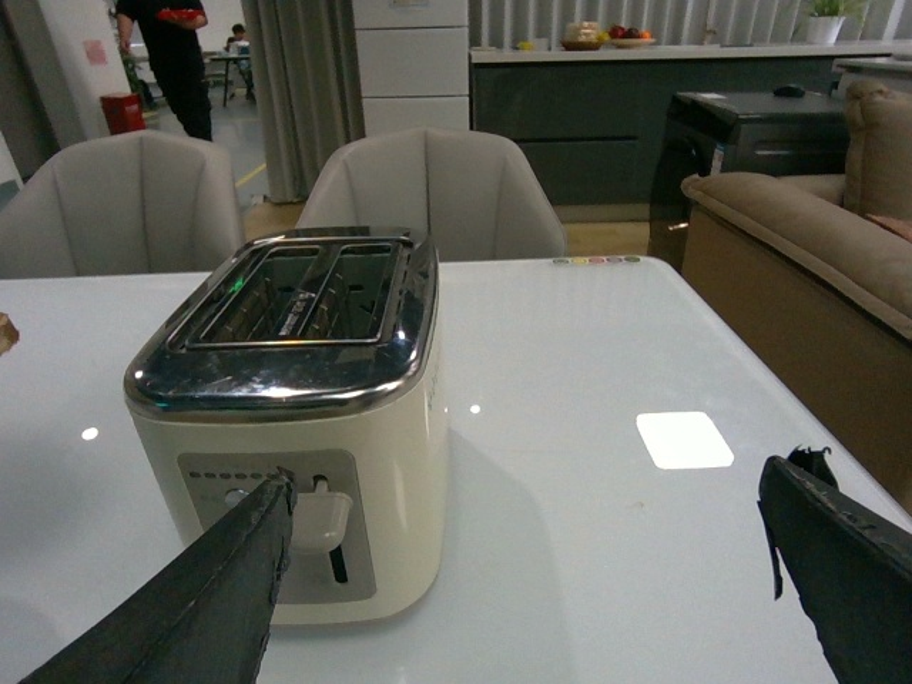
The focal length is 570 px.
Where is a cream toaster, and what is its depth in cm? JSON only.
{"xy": [299, 429], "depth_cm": 25.4}
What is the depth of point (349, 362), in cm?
27.2
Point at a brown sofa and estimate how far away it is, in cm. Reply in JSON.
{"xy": [812, 242], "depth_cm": 123.7}
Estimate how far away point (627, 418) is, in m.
0.545
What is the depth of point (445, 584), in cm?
38.8
